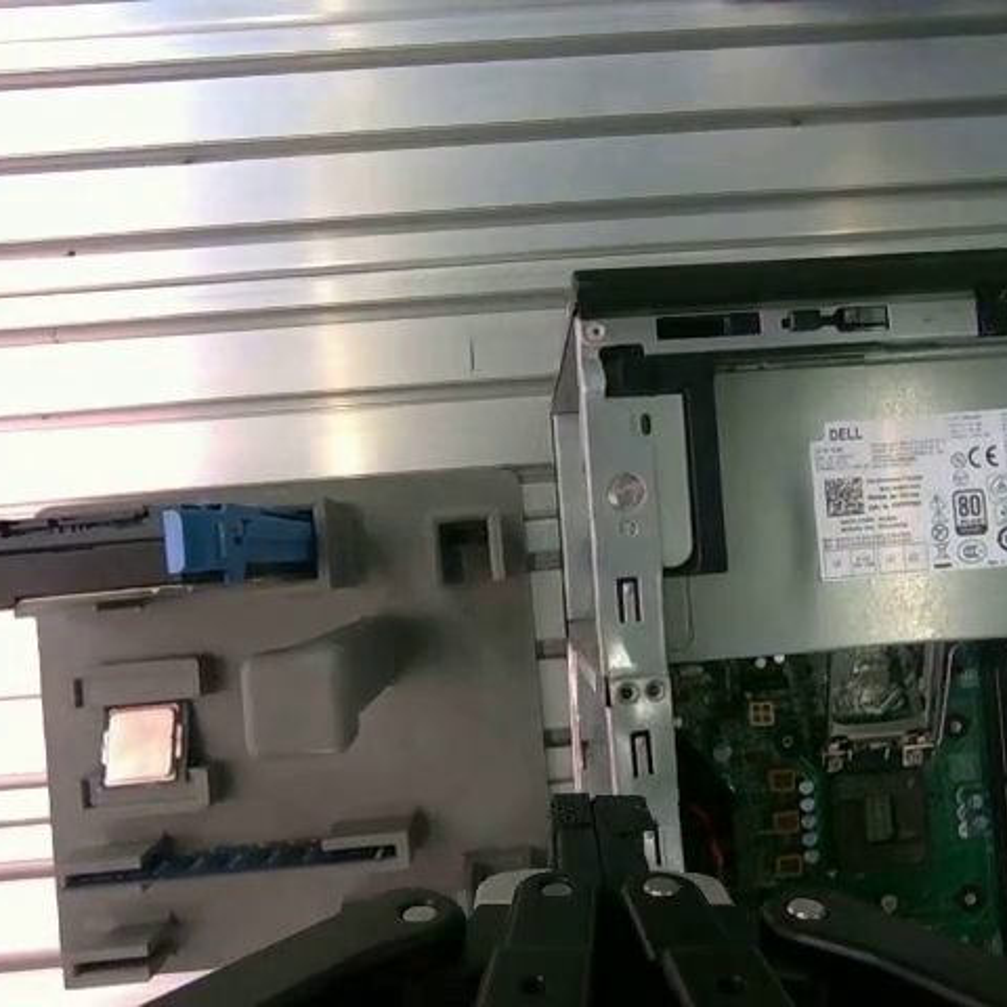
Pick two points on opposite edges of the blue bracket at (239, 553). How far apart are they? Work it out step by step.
Physical size: about 2.3 cm
Opposite edges: (239, 506), (239, 582)
Size in pixels = 582 - 506 = 76 px
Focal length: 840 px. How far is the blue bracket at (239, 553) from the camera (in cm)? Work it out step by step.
Depth = focal length * physical size / size in pixels = 840 * 2.3 / 76 = 25.4 cm
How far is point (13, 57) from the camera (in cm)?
38.3
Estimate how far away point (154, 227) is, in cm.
38.2
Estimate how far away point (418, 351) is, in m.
0.382
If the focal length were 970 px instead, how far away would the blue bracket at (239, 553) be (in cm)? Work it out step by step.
Depth = focal length * physical size / size in pixels = 970 * 2.3 / 76 = 29.4 cm
